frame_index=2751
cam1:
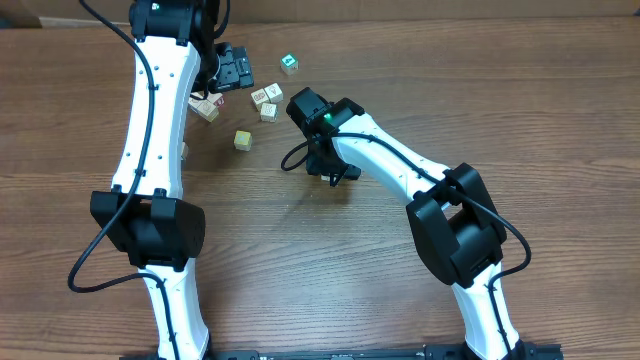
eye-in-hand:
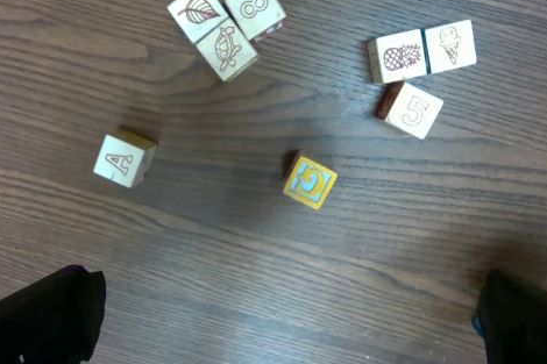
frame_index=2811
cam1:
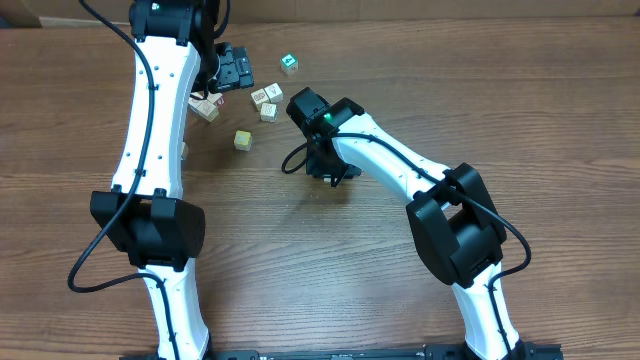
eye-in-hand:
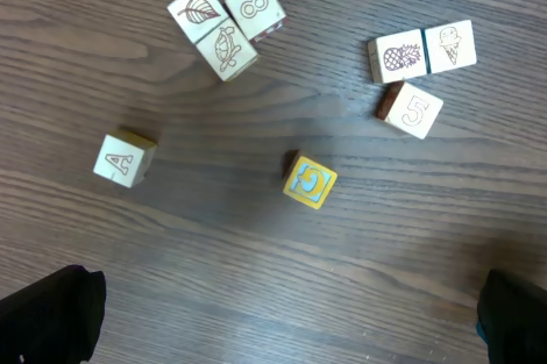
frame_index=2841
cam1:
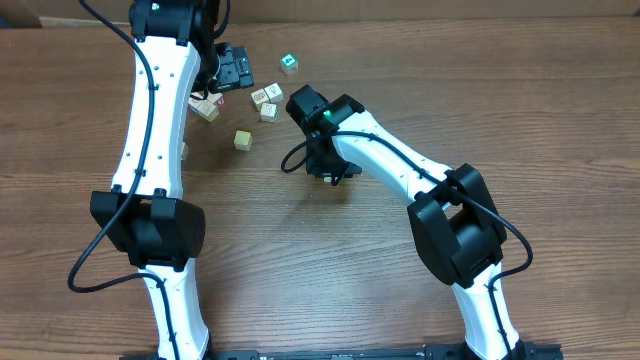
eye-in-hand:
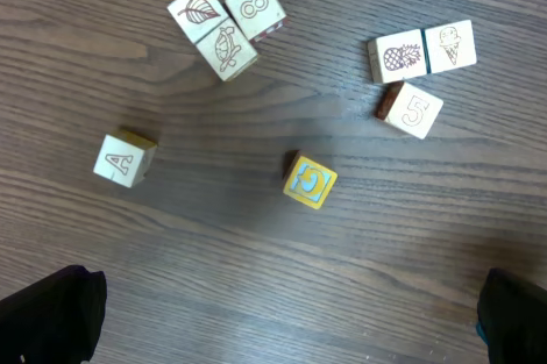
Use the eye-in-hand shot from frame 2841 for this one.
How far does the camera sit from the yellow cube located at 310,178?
265 millimetres
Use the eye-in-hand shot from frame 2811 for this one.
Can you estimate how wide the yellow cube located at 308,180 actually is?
30 millimetres
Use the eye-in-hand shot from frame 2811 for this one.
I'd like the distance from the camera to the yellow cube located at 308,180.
265 millimetres
